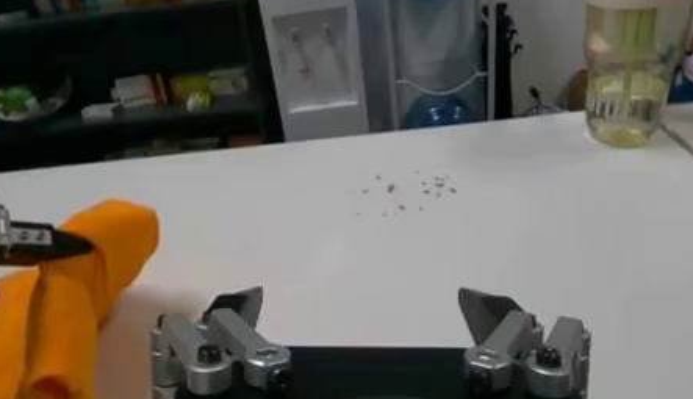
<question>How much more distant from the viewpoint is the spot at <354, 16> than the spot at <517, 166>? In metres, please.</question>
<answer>around 0.98 m</answer>
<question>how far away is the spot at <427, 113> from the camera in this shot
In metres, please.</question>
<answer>around 1.86 m</answer>
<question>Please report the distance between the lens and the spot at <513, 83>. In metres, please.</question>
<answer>around 2.04 m</answer>
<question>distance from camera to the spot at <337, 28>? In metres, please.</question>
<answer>around 1.60 m</answer>
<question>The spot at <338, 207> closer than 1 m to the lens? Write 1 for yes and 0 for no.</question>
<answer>1</answer>
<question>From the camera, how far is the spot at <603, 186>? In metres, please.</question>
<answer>around 0.55 m</answer>
